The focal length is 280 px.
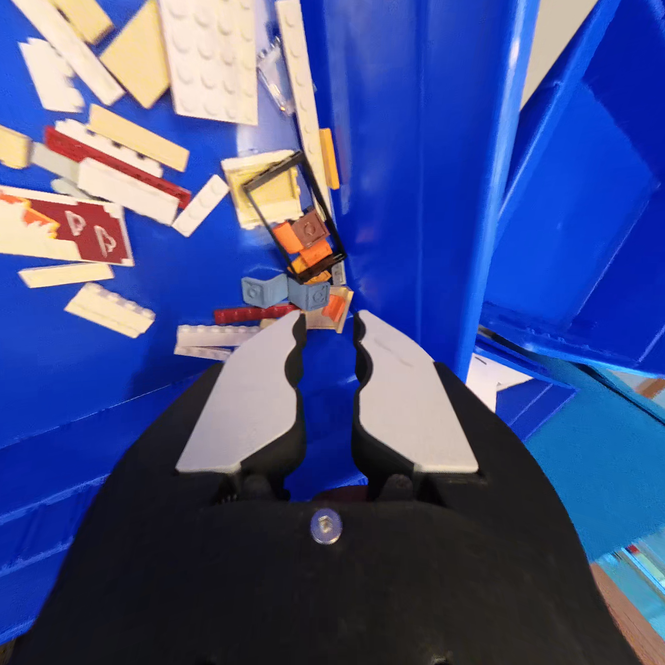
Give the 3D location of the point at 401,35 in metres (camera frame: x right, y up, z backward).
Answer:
(0.018, 0.076, -0.072)

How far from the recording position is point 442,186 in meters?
0.08

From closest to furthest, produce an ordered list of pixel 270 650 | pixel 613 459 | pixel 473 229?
1. pixel 270 650
2. pixel 473 229
3. pixel 613 459

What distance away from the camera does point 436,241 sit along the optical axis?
0.298 feet

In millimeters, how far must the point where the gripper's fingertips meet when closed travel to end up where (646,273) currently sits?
415

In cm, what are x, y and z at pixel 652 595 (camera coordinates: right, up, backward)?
(382.6, -313.9, -333.3)

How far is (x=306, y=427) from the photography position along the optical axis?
0.15 meters

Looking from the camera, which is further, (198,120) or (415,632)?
(198,120)

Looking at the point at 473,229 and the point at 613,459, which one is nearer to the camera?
the point at 473,229

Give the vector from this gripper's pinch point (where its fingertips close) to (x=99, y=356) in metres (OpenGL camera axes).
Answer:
(-0.133, -0.022, -0.016)

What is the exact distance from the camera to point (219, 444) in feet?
0.22

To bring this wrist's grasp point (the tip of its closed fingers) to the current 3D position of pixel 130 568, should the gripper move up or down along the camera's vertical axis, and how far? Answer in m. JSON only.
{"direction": "down", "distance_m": 0.046}

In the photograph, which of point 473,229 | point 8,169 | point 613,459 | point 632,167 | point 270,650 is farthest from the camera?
point 613,459

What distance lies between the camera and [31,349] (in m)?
0.15

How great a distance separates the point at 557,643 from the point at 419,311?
95mm

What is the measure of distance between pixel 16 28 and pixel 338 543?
17.4cm

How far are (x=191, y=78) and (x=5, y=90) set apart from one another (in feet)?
0.20

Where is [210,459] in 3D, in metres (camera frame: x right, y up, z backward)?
(-0.029, -0.029, -0.065)

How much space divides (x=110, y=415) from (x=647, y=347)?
1.692 ft

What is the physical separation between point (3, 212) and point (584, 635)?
203mm

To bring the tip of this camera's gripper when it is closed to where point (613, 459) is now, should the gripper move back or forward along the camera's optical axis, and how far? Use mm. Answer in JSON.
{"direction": "forward", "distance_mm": 177}

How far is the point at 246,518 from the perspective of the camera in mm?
51

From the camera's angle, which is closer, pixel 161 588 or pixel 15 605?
pixel 161 588

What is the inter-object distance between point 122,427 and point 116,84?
170mm

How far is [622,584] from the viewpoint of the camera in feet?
11.16

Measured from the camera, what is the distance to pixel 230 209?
14.0 centimetres

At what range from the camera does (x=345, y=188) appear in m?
0.13
